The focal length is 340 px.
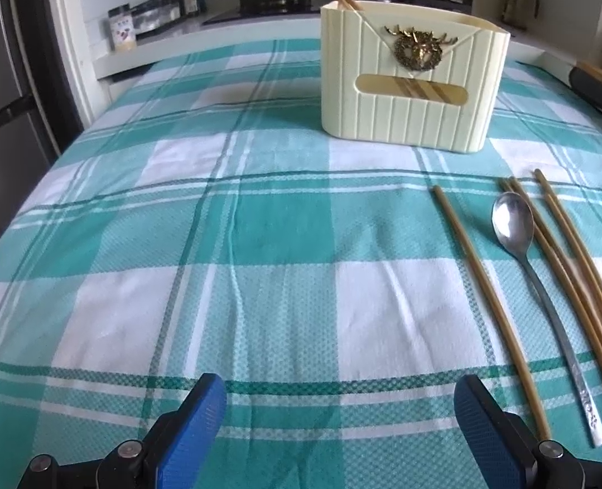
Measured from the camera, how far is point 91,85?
62.5 centimetres

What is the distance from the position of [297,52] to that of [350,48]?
1.240ft

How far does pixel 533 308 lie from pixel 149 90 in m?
0.600

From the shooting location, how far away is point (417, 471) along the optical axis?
0.117m

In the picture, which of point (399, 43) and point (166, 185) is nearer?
point (399, 43)

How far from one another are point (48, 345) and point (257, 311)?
0.481ft

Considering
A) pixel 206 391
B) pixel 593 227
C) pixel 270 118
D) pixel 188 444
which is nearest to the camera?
pixel 188 444

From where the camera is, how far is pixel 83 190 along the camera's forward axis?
29.9cm

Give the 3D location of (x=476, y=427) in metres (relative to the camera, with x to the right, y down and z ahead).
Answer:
(0.052, 0.054, 0.084)

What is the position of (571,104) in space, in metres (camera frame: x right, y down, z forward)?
(0.465, -0.273, 0.439)

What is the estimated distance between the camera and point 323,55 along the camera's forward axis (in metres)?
0.272

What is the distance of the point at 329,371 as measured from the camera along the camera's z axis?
15.6 cm

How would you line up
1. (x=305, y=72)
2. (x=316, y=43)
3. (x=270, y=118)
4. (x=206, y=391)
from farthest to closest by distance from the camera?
(x=316, y=43) → (x=305, y=72) → (x=270, y=118) → (x=206, y=391)

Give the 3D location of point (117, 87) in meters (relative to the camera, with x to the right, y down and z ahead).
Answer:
(-0.442, -0.383, 0.678)

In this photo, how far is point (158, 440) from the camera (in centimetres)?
7.3

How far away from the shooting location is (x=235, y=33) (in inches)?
23.83

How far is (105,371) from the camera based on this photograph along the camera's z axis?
162 millimetres

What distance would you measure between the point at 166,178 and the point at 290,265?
0.523 ft

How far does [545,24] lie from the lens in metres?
0.750

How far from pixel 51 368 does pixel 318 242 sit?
19.2 cm

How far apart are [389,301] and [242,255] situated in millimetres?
95

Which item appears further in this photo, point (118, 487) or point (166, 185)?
point (166, 185)

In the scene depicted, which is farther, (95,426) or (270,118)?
(270,118)
